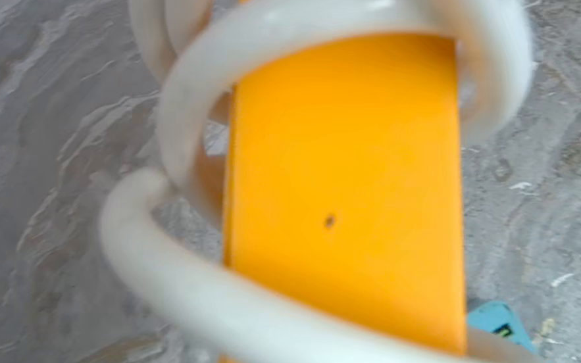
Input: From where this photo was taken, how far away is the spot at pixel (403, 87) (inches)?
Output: 2.3 inches
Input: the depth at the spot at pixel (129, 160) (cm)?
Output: 29.4 centimetres
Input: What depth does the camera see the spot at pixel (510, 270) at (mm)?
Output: 244 millimetres
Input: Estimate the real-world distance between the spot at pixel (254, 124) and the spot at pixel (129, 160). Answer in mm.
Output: 251 millimetres
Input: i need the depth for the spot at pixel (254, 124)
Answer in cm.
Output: 6.2 centimetres
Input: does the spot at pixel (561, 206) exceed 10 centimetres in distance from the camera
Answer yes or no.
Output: Yes
